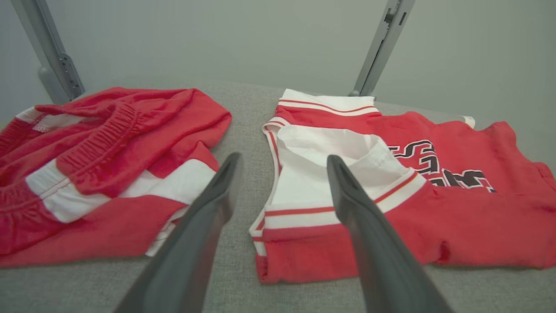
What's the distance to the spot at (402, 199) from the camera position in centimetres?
Approximately 18.9 centimeters.
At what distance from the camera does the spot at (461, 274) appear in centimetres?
The spot at (461, 274) sits about 16.9 centimeters away.
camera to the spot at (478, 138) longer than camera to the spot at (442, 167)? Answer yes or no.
Yes.
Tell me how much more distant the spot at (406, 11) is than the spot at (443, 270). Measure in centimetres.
It's 43.6 centimeters deeper.
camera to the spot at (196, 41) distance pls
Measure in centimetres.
Its depth is about 64.2 centimeters.
